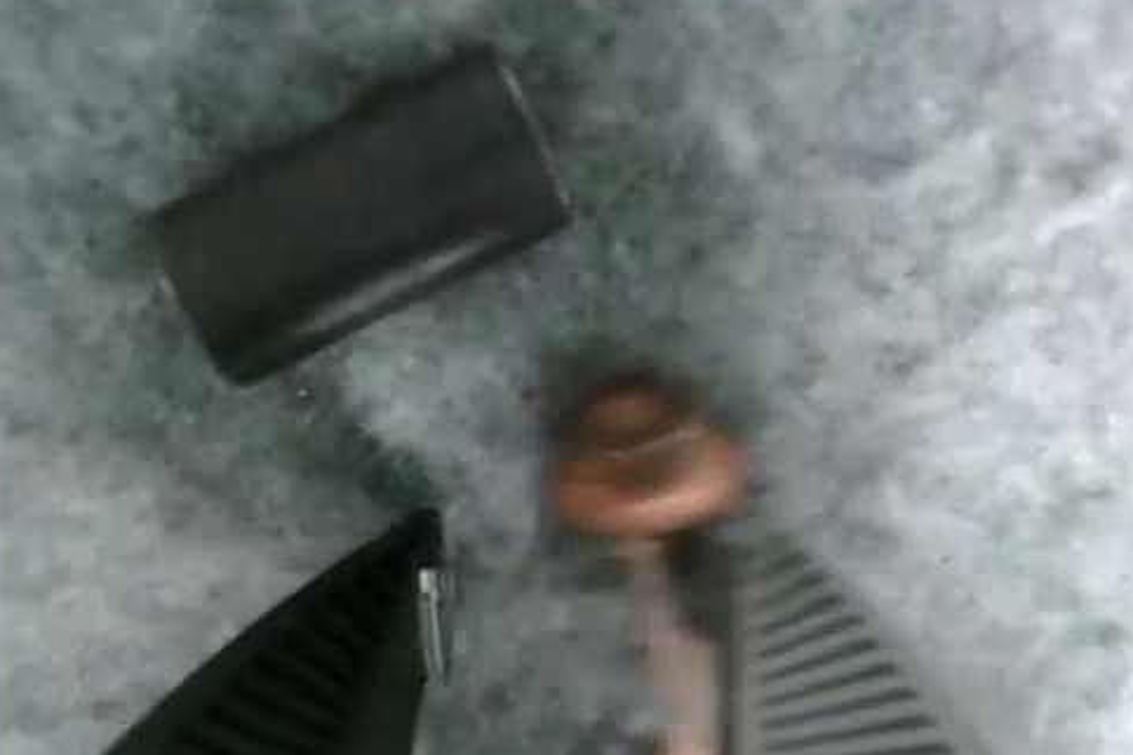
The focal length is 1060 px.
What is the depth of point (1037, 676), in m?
0.132
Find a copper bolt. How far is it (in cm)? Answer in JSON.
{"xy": [656, 530], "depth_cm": 10.8}
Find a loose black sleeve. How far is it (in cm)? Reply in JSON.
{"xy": [358, 210], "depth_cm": 8.8}
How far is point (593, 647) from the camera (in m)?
0.122
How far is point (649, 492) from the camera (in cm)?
10.4
